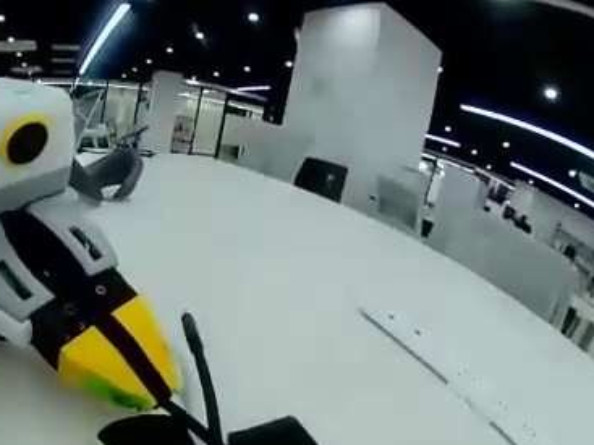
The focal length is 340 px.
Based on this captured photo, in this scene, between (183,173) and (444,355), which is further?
(183,173)

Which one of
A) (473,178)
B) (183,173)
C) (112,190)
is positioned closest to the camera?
(112,190)

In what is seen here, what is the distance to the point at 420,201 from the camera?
236.5 centimetres

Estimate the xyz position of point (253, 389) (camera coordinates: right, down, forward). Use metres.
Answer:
(-0.024, 0.098, 0.184)

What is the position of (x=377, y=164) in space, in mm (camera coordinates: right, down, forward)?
(745, -550, 3046)

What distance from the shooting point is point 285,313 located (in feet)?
0.967

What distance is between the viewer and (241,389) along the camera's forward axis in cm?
18.1

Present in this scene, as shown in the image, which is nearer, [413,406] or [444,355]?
[413,406]

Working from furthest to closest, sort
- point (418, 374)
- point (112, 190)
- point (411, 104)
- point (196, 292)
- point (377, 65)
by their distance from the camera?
point (411, 104), point (377, 65), point (112, 190), point (196, 292), point (418, 374)

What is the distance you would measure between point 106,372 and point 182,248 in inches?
10.82

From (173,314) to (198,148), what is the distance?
23.599 feet

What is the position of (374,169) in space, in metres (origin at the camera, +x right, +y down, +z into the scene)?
(0.710, -0.501, 3.037)

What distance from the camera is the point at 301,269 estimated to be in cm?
42.2

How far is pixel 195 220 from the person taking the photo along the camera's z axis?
0.515 meters

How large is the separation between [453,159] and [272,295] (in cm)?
678.5

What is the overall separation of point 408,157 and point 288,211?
2.816 metres

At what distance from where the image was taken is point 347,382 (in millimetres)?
218

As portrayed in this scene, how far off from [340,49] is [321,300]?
3087 mm

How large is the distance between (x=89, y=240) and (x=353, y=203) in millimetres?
2904

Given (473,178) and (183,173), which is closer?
(183,173)

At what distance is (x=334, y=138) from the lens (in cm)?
298.8

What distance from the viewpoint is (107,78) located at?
5.808m

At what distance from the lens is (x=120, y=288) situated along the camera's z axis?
0.147 m
